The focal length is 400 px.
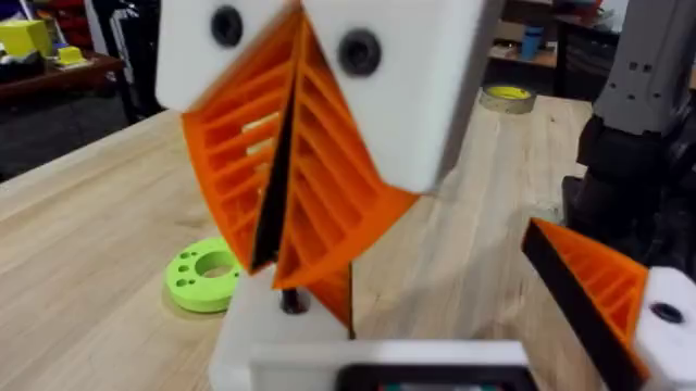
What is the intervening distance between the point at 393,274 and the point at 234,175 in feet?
0.926

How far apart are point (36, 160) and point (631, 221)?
9.617 ft

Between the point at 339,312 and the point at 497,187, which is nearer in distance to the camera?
the point at 339,312

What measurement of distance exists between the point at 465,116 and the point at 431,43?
0.024 m

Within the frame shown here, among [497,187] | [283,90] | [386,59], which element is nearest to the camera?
[386,59]

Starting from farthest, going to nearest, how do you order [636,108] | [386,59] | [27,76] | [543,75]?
[543,75]
[27,76]
[636,108]
[386,59]

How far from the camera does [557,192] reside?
1.765ft

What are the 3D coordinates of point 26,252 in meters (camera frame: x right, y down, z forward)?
(-0.334, 0.055, 0.415)

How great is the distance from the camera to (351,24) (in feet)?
0.341

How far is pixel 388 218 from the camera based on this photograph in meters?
0.121

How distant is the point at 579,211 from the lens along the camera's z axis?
0.455 metres

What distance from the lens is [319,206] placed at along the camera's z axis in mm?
134

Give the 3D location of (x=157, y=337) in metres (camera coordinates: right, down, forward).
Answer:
(-0.157, 0.115, 0.332)

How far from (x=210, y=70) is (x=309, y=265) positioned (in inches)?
2.87

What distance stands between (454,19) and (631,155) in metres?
0.384

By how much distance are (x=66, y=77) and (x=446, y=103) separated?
160.2 cm

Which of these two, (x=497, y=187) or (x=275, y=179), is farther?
(x=497, y=187)

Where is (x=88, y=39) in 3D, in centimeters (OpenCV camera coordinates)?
(-206.7, -129.2, 319.1)

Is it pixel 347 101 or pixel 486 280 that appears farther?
pixel 486 280

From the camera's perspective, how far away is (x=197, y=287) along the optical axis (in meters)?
0.353

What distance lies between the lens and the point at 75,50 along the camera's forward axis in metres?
1.402

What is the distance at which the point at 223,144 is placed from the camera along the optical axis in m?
0.142

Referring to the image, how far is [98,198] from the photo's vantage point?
50.4 centimetres
